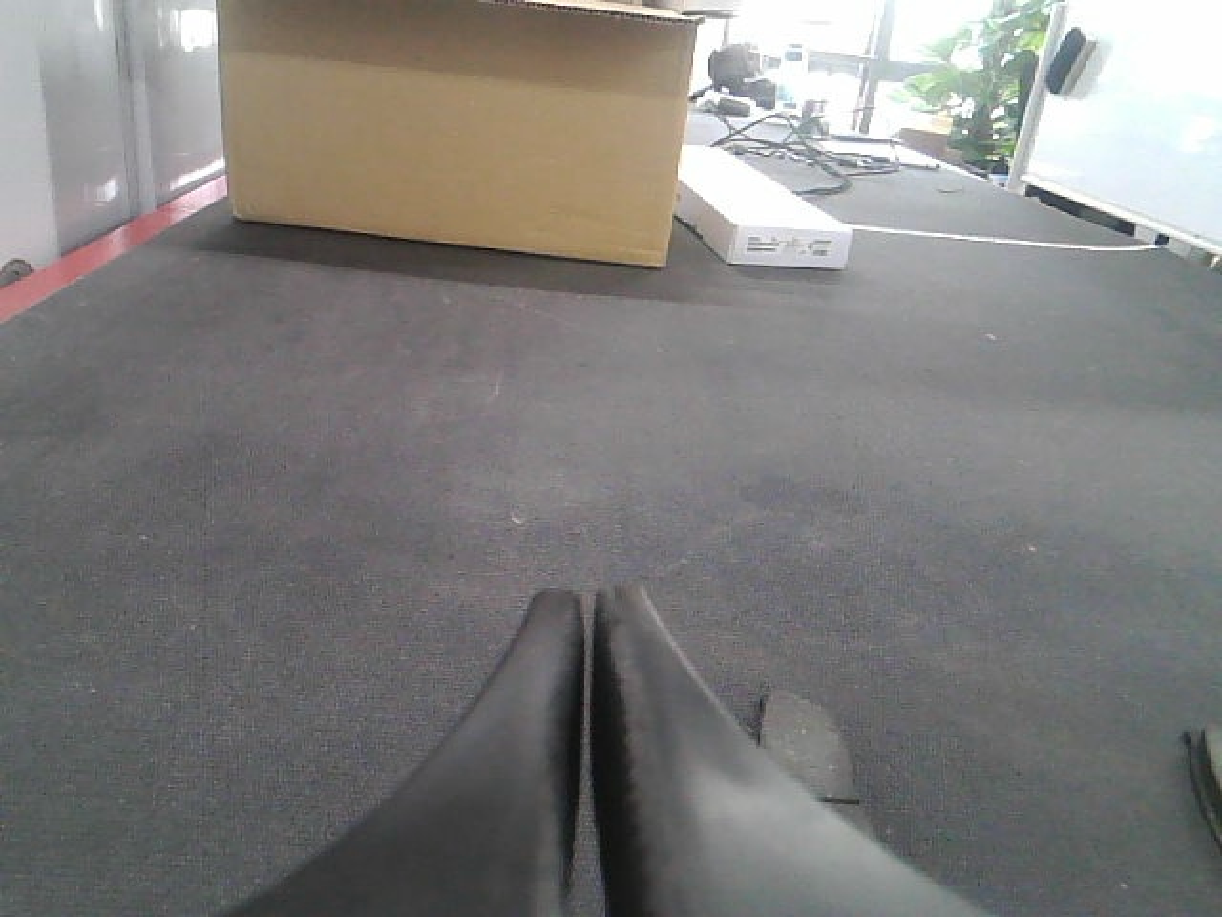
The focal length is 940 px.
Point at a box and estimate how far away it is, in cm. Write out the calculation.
Pixel: (516, 125)
Opposite edges: (222, 86), (681, 140)
Size in pixels = √((681 - 222)² + (140 - 86)²) = 462 px
Real size ≈ 44.8 cm
Depth = focal length × real size / size in pixels = 940 × 44.8 / 462 = 91.2 cm
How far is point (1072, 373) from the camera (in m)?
0.808
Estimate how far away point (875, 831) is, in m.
0.322
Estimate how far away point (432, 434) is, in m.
0.571
